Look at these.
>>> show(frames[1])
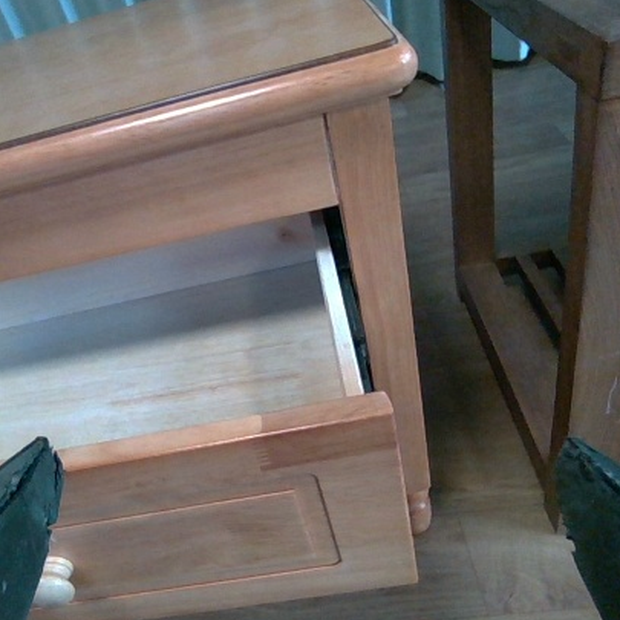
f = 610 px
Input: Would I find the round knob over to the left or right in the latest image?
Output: left
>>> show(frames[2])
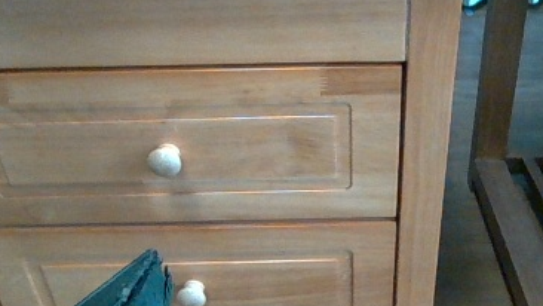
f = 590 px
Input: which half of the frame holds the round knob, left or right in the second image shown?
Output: left
